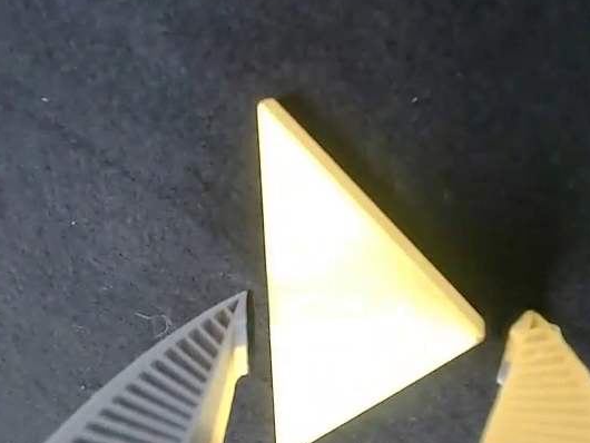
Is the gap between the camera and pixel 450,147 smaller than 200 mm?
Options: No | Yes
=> Yes
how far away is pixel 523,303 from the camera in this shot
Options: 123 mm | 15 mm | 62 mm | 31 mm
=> 123 mm
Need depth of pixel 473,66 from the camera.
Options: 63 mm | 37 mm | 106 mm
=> 106 mm
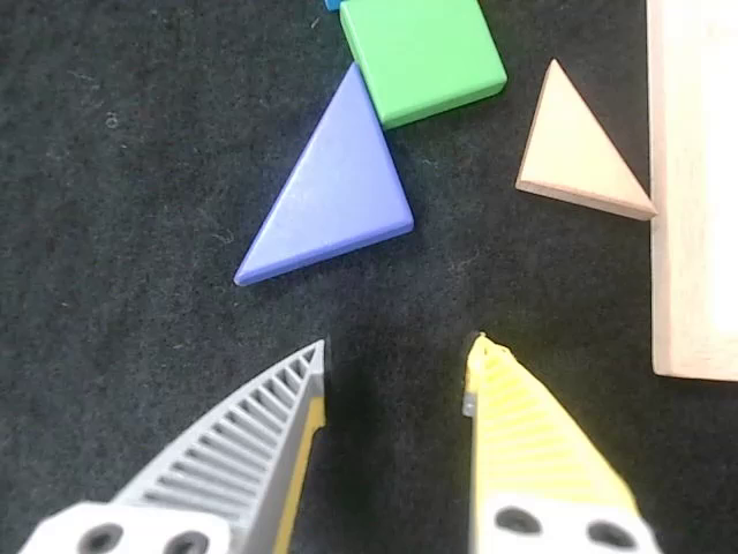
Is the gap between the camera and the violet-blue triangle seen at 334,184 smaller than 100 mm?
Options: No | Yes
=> No
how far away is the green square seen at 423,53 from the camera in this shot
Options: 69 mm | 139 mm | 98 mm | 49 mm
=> 139 mm
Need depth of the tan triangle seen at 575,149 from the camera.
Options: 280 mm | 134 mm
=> 134 mm
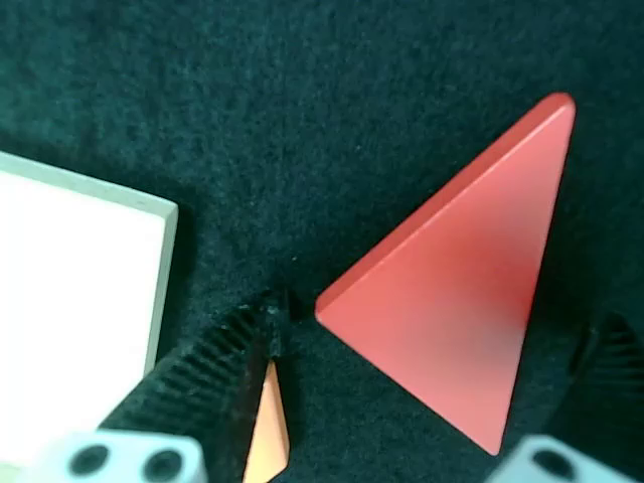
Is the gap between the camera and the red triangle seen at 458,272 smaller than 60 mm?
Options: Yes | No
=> No
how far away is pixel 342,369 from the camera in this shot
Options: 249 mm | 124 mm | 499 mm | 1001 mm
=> 124 mm
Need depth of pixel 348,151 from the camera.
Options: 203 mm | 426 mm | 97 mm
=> 97 mm
